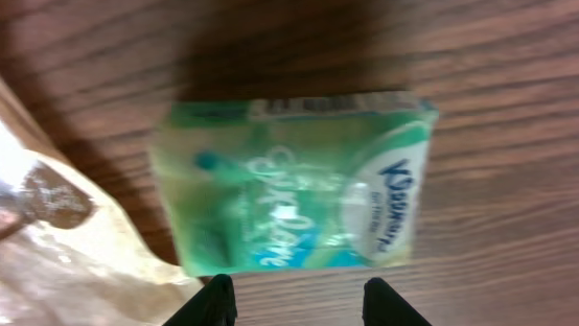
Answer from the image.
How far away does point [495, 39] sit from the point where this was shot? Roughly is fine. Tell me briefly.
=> 4 in.
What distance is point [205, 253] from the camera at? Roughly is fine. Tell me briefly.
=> I'd estimate 4 in.
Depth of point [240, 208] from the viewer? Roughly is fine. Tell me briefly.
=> Approximately 4 in.
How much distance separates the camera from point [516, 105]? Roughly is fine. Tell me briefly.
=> Approximately 4 in.
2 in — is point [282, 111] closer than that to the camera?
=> no
